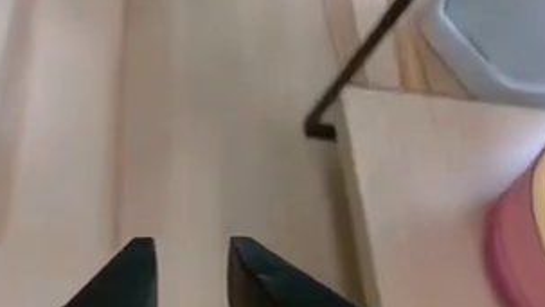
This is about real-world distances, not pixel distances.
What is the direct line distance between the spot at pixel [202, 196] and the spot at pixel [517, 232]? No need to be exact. 0.15 metres
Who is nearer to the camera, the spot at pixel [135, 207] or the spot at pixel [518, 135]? The spot at pixel [135, 207]
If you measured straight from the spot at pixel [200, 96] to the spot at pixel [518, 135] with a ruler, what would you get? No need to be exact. 0.18 metres
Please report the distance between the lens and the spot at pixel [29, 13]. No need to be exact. 0.34 metres
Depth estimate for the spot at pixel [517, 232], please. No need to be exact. 0.29 metres
